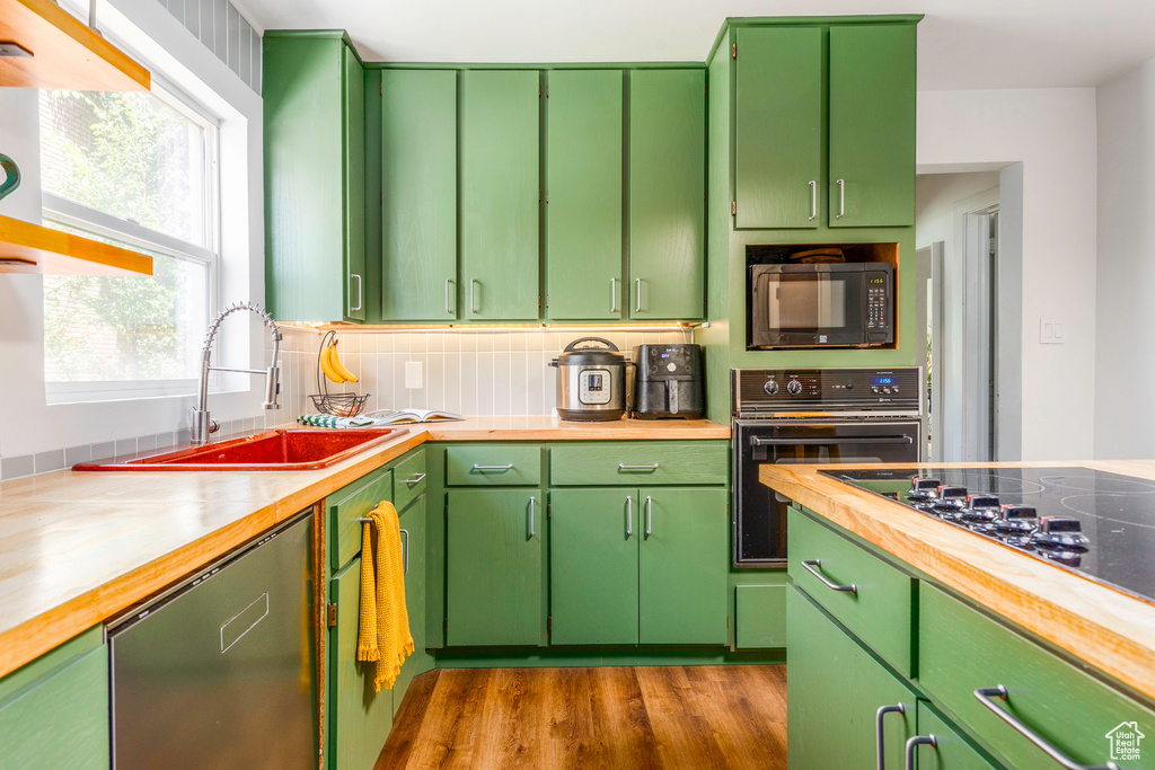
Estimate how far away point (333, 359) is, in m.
2.59
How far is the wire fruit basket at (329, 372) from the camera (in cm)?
270.9
